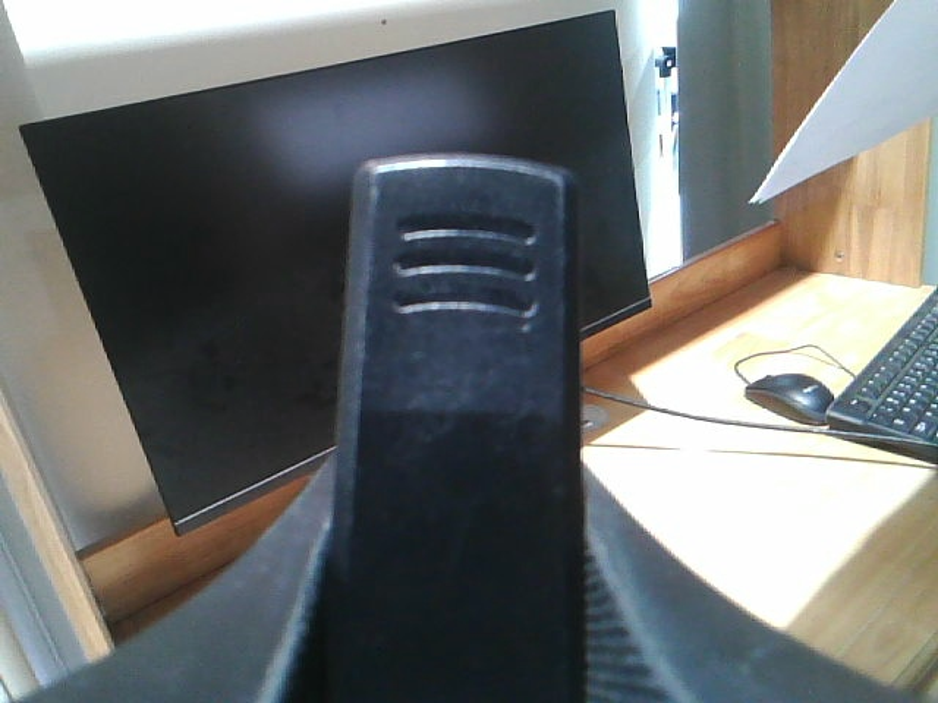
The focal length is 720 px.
**Suppose a fan blew on the mouse from the side that faces away from the centre of the picture. Which way would it get pushed, right or left?**
left

**In image pixels, stepping by dx = x of the mouse minus x of the stapler moves you which way, right or left?**
right

